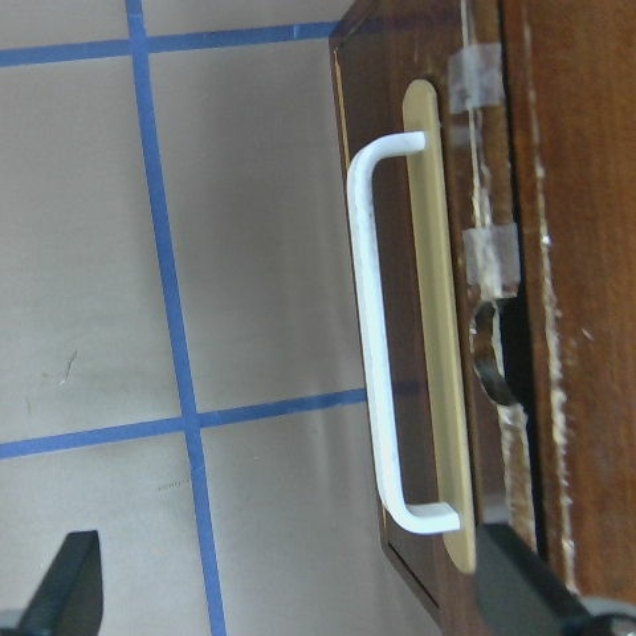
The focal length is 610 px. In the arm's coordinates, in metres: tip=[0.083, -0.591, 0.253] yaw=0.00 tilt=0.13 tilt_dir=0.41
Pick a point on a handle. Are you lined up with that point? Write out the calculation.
Handle: at (437, 517)
Going straight down, the gripper lands at: (214, 384)
Gap right in the image ≈ 0.081 m
Gap up in the image ≈ -0.032 m
Image right, in the arm's axes = (cos(yaw), sin(yaw)) = (cos(0.00), sin(0.00)) = (1.000, 0.000)
Image up, in the arm's axes = (-sin(yaw), cos(yaw)) = (0.000, 1.000)
Move = gap right * image right + gap up * image up = 0.081 * (1.000, 0.000) + (-0.032) * (0.000, 1.000) = (0.081, -0.032) m
Goal = tip + move = (0.083, -0.591) + (0.081, -0.032) = (0.164, -0.623) m
Length of the move = sqrt(0.081^2 + (-0.032)^2) = 0.087 m
Lined up (within 0.02 m)? 0.087 >= 0.02, so no
